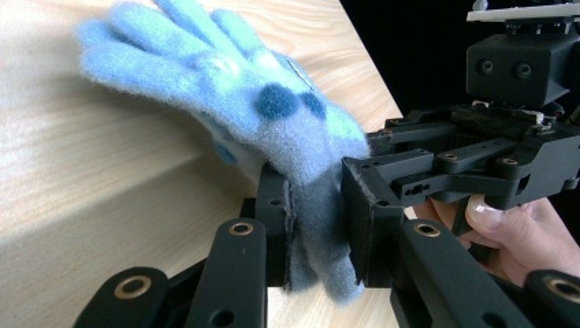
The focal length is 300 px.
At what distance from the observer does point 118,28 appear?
8.5cm

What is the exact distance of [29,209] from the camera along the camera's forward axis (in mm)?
84

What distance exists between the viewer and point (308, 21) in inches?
11.78

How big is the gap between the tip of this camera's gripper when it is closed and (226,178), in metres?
0.05

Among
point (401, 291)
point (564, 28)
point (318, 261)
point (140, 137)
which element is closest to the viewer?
point (401, 291)

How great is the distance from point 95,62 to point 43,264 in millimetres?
58

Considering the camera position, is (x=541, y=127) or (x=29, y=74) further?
(x=541, y=127)

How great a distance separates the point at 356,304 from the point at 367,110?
8.41 inches

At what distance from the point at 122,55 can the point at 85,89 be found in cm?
4.2

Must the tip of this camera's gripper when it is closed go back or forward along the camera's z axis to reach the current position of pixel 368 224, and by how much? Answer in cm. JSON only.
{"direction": "back", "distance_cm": 4.1}

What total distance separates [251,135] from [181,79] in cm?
2.3

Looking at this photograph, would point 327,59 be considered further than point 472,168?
Yes

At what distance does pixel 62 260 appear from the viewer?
0.281 feet

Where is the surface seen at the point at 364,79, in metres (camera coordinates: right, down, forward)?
(0.090, -0.103, 0.361)

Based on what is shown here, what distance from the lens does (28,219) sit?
0.08m

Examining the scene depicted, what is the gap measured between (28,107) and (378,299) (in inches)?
8.21

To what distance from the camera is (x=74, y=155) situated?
9.8cm

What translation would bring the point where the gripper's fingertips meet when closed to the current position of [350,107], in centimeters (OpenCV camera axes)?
(5.1, -6.4, 18.2)

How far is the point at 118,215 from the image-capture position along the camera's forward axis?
10.1 centimetres

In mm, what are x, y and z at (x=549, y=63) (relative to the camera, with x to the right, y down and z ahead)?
(121, -47, 138)

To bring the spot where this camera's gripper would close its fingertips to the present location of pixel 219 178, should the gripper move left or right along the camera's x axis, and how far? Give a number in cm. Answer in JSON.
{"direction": "left", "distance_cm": 4.3}

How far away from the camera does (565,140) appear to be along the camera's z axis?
132 millimetres

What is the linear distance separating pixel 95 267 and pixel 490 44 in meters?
0.21

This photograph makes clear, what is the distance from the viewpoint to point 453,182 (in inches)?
4.97

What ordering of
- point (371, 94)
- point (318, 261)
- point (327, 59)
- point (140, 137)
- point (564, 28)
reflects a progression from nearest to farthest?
point (318, 261)
point (140, 137)
point (564, 28)
point (327, 59)
point (371, 94)

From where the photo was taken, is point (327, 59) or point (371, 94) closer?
point (327, 59)

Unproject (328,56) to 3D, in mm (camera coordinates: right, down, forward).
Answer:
(40, -110, 303)
